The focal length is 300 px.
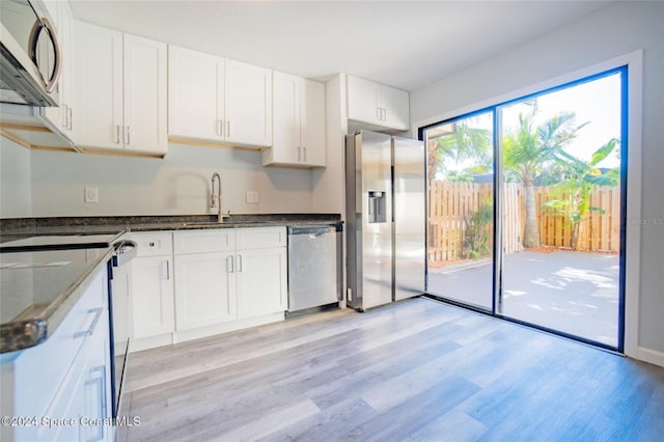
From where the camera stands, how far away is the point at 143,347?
218cm

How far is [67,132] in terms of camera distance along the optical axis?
6.70 feet

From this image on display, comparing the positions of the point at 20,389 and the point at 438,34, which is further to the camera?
the point at 438,34

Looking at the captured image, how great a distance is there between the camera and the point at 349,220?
3068mm

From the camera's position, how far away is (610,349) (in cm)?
210

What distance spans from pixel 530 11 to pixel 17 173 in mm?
3761

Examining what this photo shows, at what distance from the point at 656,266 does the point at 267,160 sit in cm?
314

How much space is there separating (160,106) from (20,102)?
1.15 m

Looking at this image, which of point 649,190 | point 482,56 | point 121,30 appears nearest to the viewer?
point 649,190

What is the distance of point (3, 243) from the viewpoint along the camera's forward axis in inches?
48.1

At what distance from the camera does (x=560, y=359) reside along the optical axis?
1.98 metres

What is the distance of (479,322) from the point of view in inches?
104

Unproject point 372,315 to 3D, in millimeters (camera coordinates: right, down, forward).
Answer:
(391, 906, 2844)

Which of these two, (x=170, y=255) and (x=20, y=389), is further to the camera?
(x=170, y=255)

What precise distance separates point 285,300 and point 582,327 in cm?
241

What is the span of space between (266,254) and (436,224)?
1.96 metres

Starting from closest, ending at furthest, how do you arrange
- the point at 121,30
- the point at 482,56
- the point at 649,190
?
the point at 649,190
the point at 121,30
the point at 482,56

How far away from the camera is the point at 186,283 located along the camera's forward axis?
2.28 m

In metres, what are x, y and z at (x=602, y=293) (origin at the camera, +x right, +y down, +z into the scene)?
(2.05, 0.55, 2.26)

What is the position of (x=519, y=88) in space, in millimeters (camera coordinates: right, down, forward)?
(1622, -1145, 2580)

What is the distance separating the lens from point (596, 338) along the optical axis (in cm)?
221

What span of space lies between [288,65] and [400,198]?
1.74 metres

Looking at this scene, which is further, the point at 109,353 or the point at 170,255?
the point at 170,255
